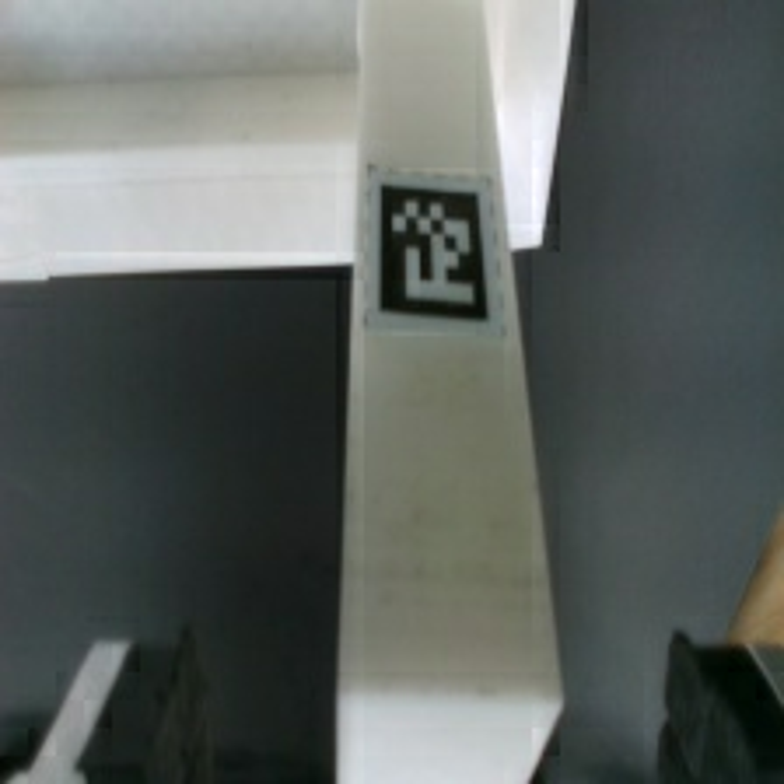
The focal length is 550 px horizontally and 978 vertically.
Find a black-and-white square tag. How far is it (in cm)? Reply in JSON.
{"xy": [432, 250], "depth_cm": 10.9}
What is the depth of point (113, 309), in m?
0.238
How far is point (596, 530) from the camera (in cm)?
31.3
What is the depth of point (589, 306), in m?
0.246
